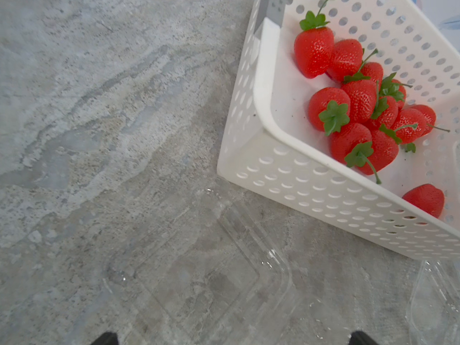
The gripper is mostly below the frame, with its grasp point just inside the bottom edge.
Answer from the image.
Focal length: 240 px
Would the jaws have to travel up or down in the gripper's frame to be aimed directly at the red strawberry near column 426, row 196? down
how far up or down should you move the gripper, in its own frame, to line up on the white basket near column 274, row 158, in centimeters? up: 4.8
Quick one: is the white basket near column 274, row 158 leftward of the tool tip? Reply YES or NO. NO
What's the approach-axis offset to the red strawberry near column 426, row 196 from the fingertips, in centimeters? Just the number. 18.9
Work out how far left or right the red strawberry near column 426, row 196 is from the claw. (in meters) right: 0.221
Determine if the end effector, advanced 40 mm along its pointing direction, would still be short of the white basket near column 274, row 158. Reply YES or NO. YES
